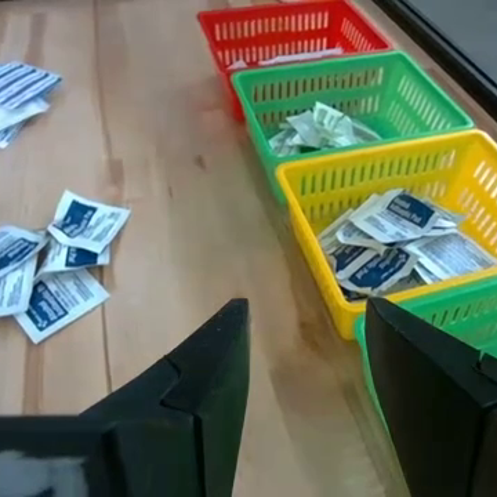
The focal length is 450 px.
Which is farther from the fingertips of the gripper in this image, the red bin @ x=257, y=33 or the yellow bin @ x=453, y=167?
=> red bin
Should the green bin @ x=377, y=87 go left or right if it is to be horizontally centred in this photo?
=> left
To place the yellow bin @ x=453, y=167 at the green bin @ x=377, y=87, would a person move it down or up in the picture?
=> up
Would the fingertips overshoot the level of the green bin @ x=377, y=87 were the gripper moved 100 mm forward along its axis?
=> no
